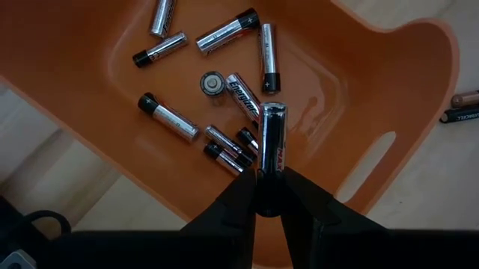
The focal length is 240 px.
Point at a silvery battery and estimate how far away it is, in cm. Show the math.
Location: (243, 96)
Edge pixels: (238, 105), (253, 93)
Size in pixels = sqrt((253 - 238)**2 + (105 - 93)**2) = 19 px
Actual size ~ 1.3 cm
Depth = focal length * actual size / size in pixels = 240 * 1.3 / 19 = 16.4 cm
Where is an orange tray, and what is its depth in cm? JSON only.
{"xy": [370, 77], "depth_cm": 15.9}
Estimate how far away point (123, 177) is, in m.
0.193
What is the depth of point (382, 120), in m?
0.137
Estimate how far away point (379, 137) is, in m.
0.131
